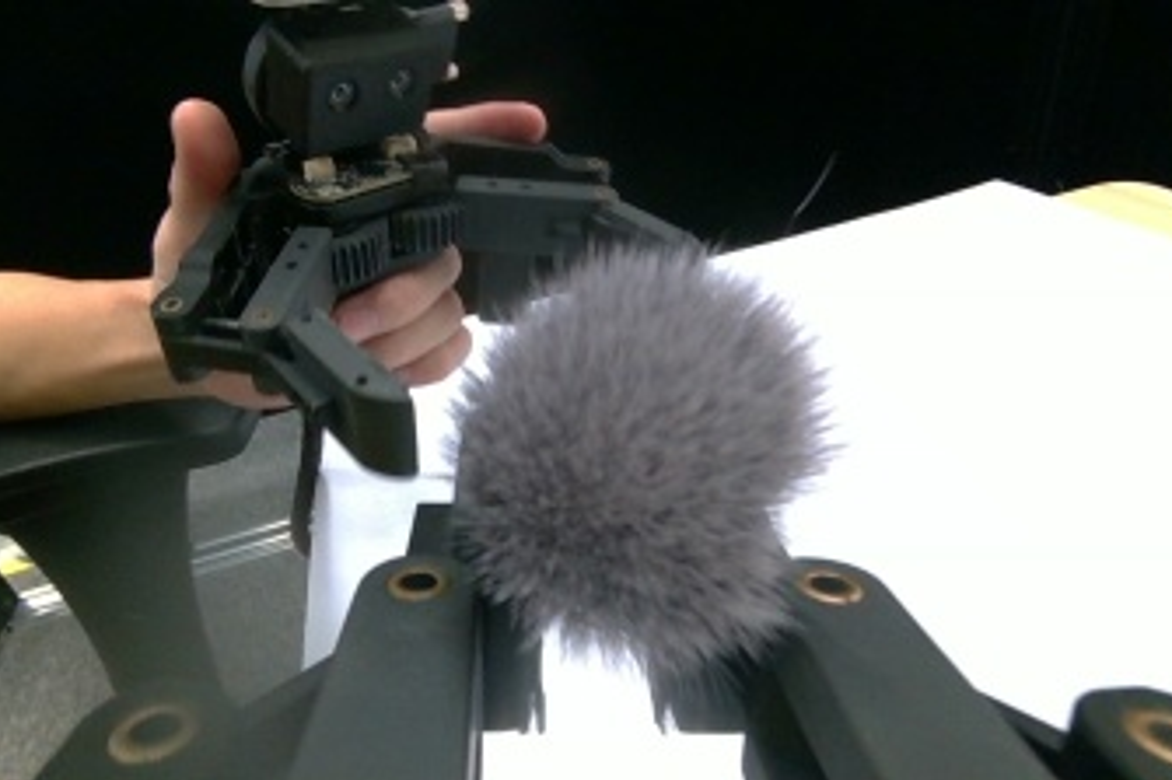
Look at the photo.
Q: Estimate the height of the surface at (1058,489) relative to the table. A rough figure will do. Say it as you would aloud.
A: zero inches
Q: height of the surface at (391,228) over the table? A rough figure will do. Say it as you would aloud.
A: six inches
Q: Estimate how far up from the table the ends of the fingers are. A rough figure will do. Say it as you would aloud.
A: seven inches
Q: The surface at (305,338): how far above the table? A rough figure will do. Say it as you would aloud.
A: seven inches
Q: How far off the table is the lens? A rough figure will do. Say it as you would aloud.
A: nine inches
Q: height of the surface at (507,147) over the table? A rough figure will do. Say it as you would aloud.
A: seven inches
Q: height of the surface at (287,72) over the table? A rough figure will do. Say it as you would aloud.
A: eight inches
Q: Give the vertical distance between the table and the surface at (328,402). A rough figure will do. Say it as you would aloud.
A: six inches
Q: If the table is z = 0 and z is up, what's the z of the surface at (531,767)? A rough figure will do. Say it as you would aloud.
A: zero inches
